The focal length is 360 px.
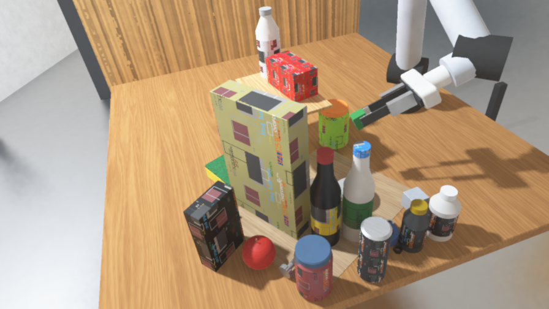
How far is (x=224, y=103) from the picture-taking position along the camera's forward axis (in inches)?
26.90

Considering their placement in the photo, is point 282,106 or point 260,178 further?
point 260,178

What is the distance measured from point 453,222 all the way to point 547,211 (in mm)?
247

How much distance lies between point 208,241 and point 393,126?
2.173ft

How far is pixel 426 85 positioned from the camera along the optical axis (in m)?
0.752

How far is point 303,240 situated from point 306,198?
5.02 inches

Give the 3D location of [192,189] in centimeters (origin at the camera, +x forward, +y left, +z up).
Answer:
(93.8, 21.3, -9.1)

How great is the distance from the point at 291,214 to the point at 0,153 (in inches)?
90.84

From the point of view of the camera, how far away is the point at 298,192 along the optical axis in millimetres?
710

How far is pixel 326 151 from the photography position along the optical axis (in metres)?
0.640

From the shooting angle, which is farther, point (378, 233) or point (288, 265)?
point (288, 265)

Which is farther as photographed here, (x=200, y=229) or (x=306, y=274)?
(x=200, y=229)

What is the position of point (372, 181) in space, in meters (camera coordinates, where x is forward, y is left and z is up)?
(0.683, -0.185, -0.051)

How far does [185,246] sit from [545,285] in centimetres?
127.4

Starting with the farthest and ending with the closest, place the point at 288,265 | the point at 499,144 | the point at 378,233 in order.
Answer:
1. the point at 499,144
2. the point at 288,265
3. the point at 378,233

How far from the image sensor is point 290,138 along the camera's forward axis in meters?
0.618

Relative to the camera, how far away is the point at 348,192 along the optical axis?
2.259ft

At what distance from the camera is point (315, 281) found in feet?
2.042

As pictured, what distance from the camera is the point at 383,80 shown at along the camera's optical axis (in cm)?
129.8

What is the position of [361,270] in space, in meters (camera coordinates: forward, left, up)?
(0.679, -0.162, -0.216)

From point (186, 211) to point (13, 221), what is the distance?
5.230ft

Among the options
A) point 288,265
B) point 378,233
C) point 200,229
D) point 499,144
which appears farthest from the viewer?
point 499,144

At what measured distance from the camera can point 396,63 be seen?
106.5 cm
